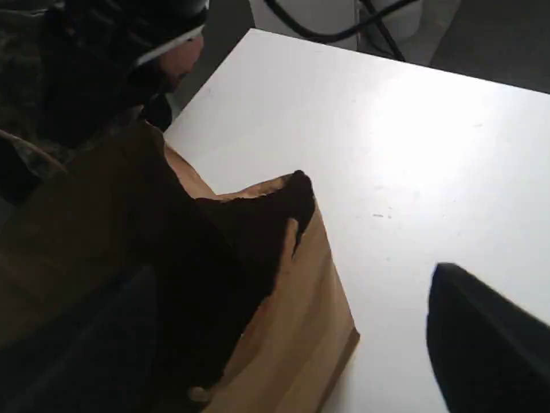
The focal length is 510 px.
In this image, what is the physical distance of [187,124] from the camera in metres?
0.693

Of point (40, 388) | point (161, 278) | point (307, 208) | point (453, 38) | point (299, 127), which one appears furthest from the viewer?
point (453, 38)

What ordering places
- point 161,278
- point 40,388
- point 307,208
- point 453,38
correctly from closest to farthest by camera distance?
point 40,388 < point 307,208 < point 161,278 < point 453,38

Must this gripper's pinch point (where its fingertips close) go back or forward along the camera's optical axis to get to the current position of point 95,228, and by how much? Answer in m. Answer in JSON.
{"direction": "forward", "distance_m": 0.258}

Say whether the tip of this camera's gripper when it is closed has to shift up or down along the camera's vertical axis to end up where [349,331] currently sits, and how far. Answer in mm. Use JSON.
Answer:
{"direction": "down", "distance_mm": 87}

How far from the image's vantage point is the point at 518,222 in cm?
52.8

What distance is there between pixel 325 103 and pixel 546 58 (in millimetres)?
1240

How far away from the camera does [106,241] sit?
39.1cm

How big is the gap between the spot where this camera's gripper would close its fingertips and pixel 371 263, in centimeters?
42.4

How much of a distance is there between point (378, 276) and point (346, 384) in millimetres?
109

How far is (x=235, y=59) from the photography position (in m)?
0.745

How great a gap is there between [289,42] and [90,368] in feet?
2.337

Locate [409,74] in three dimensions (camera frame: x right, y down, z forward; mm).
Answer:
(177, -173, 665)

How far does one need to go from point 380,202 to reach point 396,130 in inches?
4.12

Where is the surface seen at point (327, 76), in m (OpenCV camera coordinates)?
(0.071, -0.177, 0.692)

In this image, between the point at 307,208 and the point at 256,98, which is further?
the point at 256,98

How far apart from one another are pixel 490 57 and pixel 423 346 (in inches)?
55.54

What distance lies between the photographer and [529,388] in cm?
7.7

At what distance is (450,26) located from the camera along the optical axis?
1759mm

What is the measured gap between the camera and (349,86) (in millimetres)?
675

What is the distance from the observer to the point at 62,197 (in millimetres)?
358

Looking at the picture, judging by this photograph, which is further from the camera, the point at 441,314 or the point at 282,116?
the point at 282,116

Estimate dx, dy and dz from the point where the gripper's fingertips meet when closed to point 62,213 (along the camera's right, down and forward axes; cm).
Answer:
(-15.0, -1.8, 23.7)

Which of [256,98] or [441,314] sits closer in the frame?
[441,314]

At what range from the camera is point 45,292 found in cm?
36.0

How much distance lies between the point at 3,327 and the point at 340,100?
1.527 feet

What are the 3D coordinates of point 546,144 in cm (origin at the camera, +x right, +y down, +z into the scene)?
(30.2, -6.9, 57.0)
